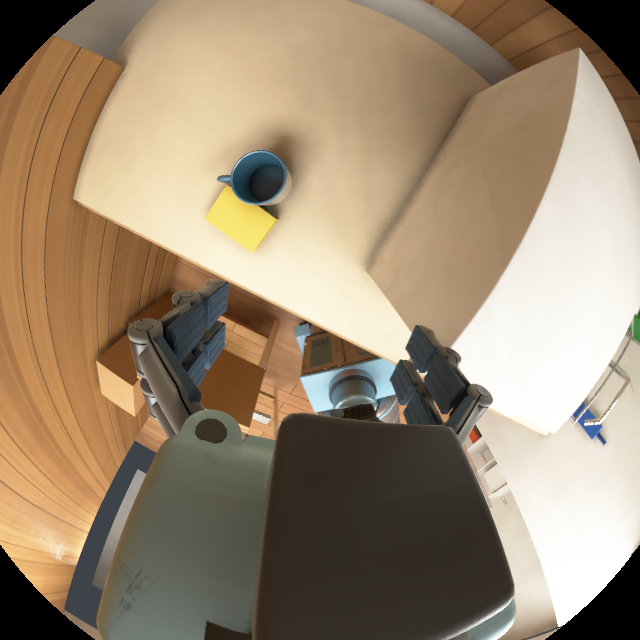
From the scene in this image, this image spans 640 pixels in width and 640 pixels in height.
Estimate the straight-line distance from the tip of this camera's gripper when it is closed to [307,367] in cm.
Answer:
87.4

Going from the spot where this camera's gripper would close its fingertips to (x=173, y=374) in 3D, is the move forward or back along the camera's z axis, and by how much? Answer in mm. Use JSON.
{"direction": "back", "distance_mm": 90}

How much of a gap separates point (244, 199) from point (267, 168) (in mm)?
107

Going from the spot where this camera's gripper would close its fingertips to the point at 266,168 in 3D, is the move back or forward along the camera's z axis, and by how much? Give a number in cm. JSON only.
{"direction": "forward", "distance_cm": 21.7}

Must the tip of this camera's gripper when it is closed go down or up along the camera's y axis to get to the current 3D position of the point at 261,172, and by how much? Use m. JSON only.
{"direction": "up", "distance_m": 0.285}

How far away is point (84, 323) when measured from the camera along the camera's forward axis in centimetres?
61.7

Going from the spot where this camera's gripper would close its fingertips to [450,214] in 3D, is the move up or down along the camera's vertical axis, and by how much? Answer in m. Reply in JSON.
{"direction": "up", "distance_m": 0.140}

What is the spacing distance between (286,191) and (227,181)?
11.1cm

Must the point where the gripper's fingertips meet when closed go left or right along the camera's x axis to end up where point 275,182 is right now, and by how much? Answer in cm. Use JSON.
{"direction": "left", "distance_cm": 8.1}

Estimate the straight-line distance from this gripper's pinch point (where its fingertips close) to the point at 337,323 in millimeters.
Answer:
365

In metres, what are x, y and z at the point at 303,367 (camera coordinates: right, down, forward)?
(-0.071, 0.205, 1.003)

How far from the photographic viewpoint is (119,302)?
2.775 ft

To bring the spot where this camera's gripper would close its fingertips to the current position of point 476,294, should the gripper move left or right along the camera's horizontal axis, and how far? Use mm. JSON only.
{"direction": "right", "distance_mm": 127}

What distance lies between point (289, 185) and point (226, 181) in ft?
0.373

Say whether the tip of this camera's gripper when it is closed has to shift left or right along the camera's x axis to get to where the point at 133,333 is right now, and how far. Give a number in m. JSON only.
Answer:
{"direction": "left", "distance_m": 0.066}

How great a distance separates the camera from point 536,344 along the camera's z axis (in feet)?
0.549

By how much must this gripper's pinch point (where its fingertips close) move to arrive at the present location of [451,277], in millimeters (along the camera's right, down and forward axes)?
(127, -51, 49)

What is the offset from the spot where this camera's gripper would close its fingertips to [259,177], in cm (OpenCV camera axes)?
(-11.1, -27.6, 22.4)

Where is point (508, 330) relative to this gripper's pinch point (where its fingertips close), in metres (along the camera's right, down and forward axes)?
(0.166, -0.001, 0.010)

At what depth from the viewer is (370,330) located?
521mm
